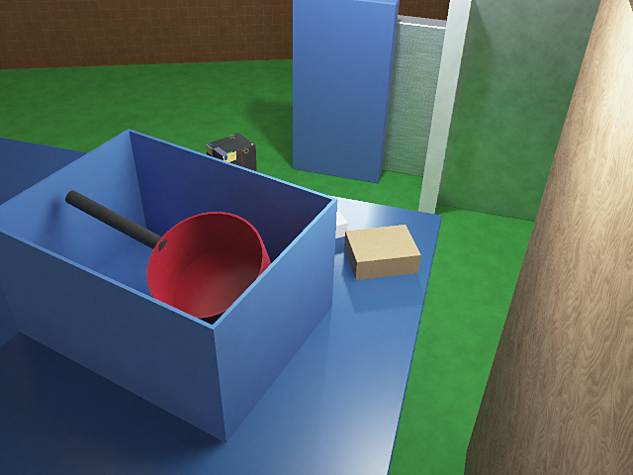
Who's farther from the camera here, the point at (x=406, y=170) or the box at (x=381, y=251)?
=> point at (x=406, y=170)
How far do you reckon the pot at (x=193, y=257) is from the box at (x=381, y=251) (centimetres)?
=> 32.7
What's the depth to the pot at (x=193, y=257) (centimetres)?
=> 98.4
How far back from the lens is the point at (x=474, y=175) (centimetres)?
=> 249.3
